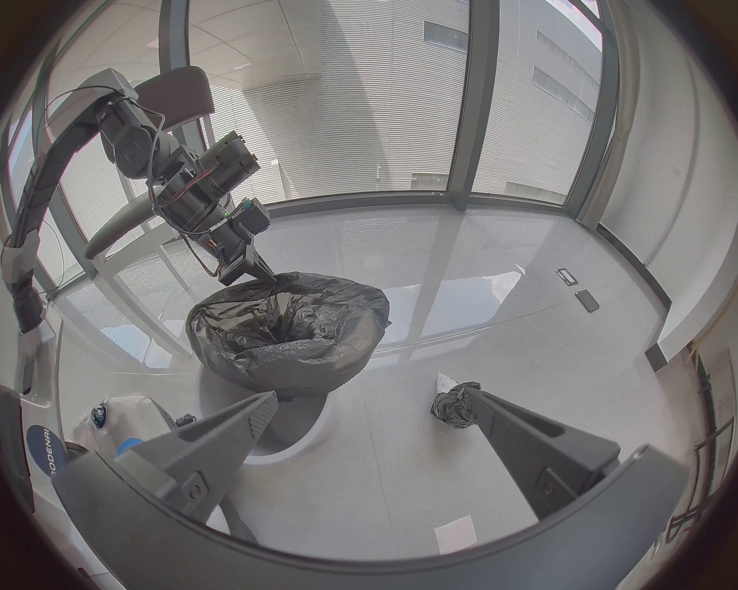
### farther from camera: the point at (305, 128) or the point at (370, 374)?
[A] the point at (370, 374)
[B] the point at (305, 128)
[B]

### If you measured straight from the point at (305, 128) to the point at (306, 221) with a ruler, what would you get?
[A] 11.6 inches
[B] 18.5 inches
[B]

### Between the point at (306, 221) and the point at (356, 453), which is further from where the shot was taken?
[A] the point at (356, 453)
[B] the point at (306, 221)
[B]

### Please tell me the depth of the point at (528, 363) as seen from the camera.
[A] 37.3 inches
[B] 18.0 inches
[B]

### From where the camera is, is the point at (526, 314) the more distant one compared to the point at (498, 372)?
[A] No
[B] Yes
[B]

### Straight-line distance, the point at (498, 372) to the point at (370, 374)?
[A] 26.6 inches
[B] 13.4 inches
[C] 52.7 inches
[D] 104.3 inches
[B]

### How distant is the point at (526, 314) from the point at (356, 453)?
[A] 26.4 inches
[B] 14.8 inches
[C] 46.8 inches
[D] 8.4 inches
[A]

